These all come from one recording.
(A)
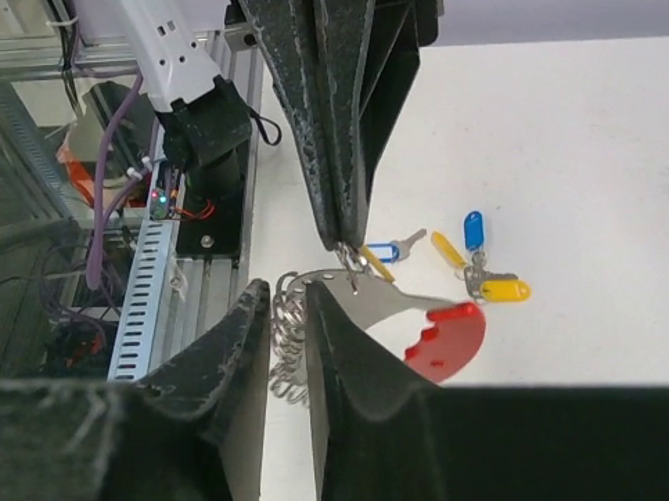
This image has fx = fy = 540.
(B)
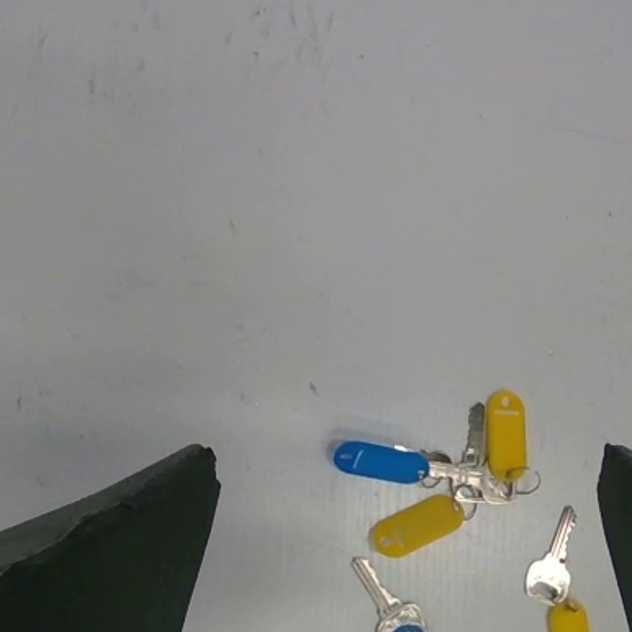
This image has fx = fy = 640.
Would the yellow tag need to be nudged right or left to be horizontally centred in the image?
Left
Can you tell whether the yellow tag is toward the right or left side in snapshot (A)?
Right
